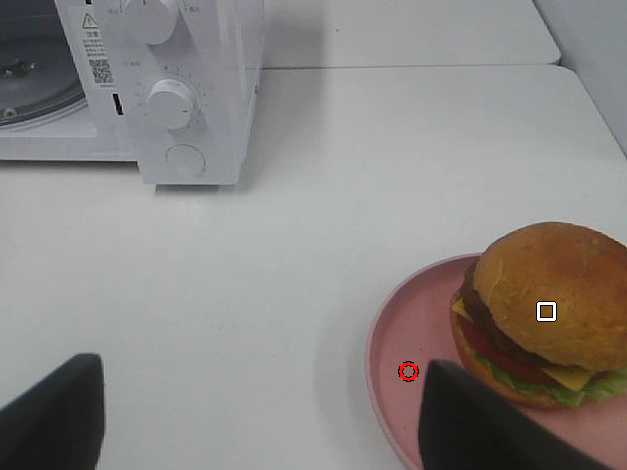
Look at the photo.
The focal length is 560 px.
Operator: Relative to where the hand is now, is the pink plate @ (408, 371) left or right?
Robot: From the hand's current position, the pink plate @ (408, 371) is to the right.
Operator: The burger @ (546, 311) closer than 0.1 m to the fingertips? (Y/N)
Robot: N
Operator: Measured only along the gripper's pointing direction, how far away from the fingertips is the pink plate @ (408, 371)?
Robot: The pink plate @ (408, 371) lies ahead of the gripper tips, along the gripper axis, by 0.229 m.
